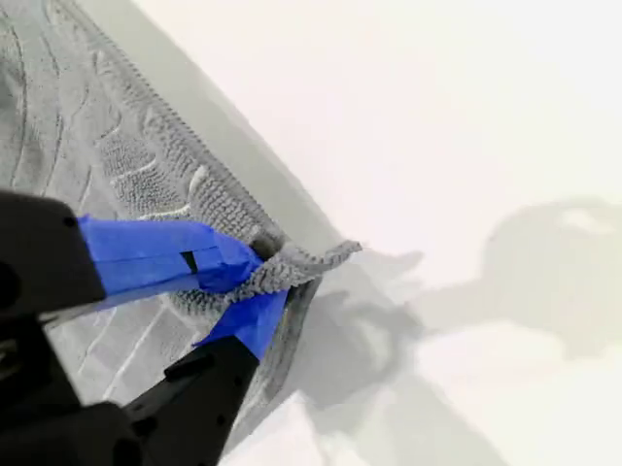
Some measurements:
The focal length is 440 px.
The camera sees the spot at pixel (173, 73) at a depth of 0.203 metres.
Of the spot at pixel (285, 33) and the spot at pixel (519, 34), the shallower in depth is the spot at pixel (519, 34).
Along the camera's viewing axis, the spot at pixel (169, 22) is 0.200 metres out.
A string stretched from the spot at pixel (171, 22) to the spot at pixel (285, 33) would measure 0.059 metres.
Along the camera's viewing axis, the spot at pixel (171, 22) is 0.200 metres out.
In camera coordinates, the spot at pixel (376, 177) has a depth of 0.173 metres.
